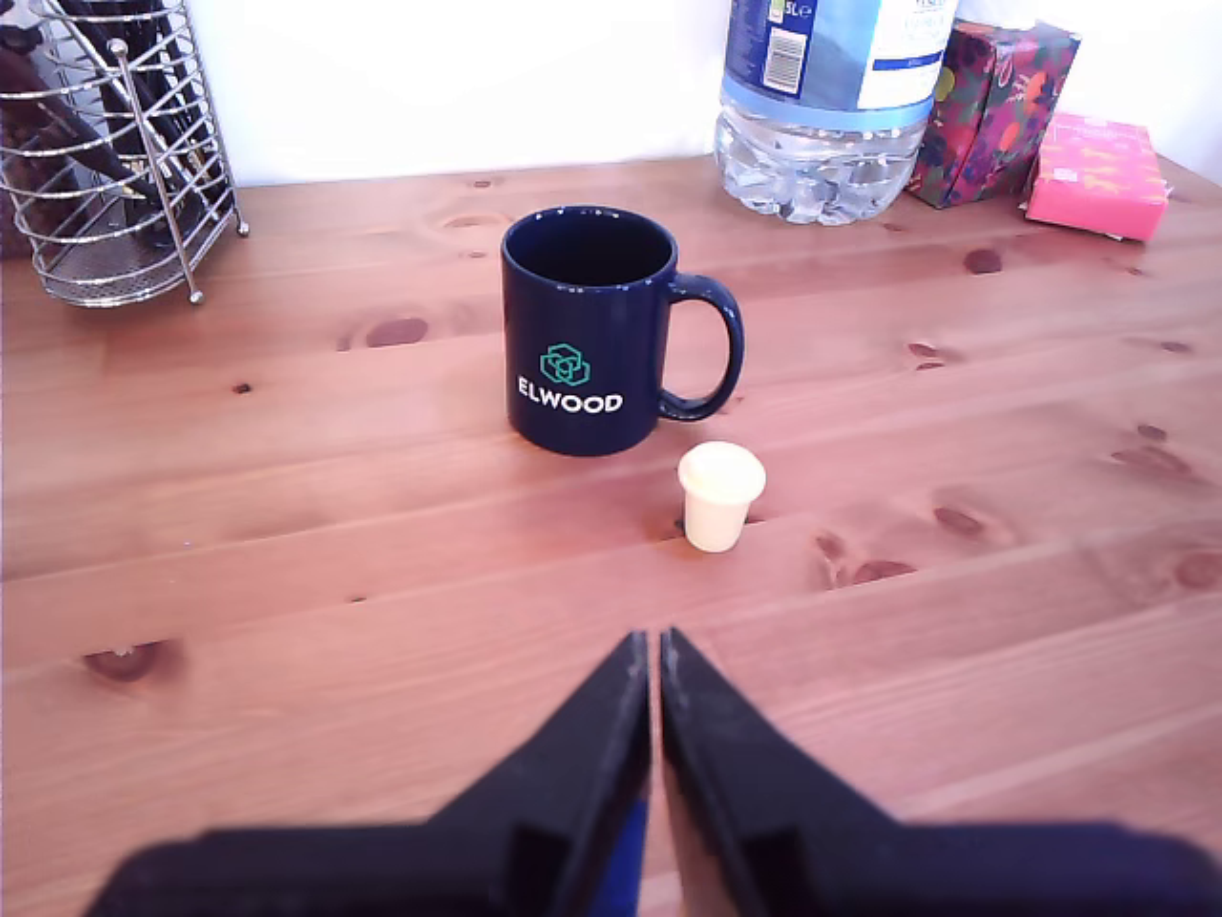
width of the black mug @ x=566, y=386 in scene - 4 inches
sensor-to-black mug @ x=566, y=386 distance - 16 inches
